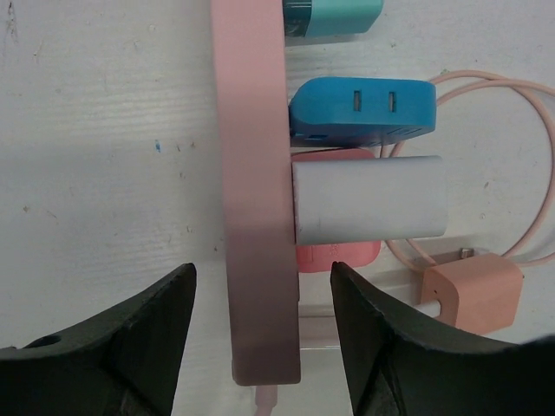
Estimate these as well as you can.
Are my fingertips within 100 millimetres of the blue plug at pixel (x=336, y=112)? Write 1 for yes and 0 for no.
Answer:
1
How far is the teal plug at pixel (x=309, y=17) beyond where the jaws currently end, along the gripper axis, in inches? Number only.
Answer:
3.0
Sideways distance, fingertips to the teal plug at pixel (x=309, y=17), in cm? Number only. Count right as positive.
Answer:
+2.0
